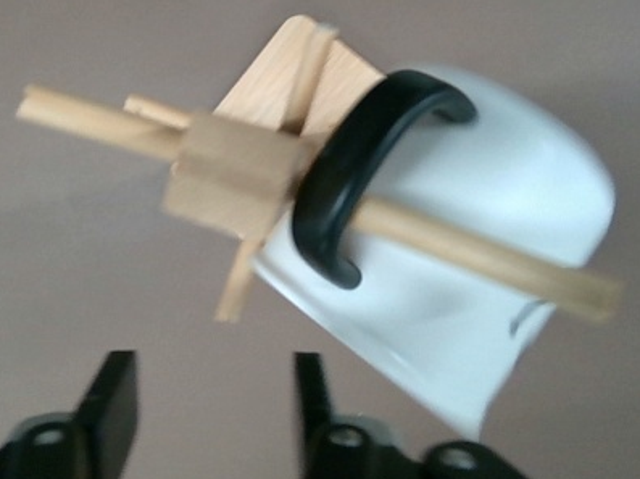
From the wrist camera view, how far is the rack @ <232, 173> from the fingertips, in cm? 6.7 centimetres
